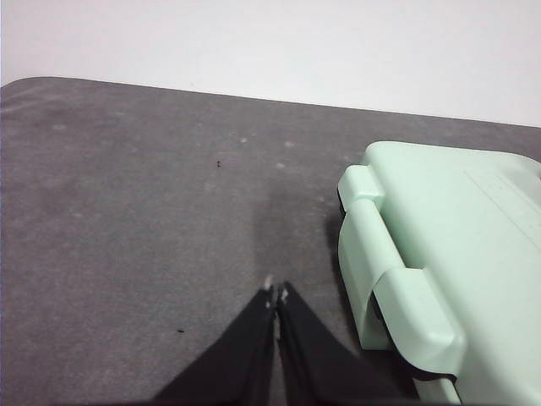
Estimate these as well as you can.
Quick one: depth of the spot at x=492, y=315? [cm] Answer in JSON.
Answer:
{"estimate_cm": 17.6}
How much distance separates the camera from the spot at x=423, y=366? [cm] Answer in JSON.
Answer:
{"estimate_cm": 17.6}
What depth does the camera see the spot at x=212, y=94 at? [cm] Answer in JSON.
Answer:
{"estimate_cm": 68.0}
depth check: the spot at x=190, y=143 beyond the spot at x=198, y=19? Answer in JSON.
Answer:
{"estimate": false}
